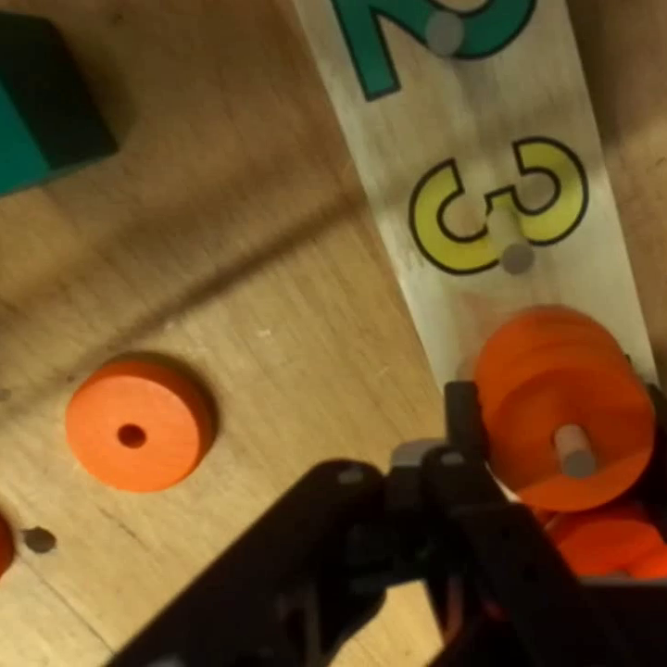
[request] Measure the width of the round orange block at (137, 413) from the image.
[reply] 0.036 m
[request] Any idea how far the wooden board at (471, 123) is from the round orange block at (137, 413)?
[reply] 0.112 m
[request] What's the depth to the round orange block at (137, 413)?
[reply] 0.176 m
